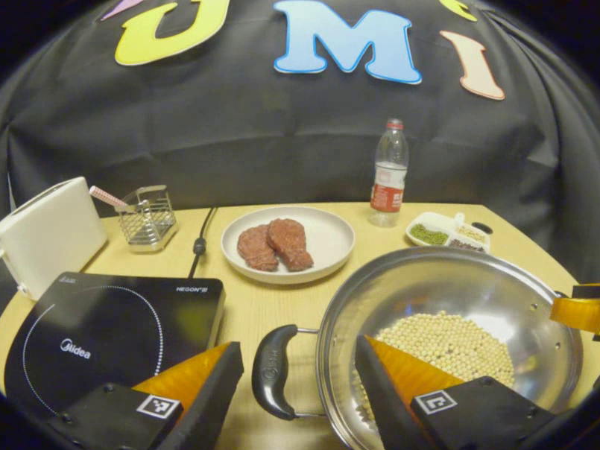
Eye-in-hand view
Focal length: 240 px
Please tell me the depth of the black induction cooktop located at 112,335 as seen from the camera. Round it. 15 cm.
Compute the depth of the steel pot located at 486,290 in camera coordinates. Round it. 21 cm.
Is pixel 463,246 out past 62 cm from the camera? Nope.
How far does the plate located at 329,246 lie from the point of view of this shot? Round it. 40 cm.
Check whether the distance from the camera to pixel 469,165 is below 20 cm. Nope.
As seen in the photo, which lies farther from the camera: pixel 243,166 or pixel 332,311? Pixel 243,166.
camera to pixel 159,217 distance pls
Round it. 42 cm.
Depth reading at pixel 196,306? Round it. 20 cm.
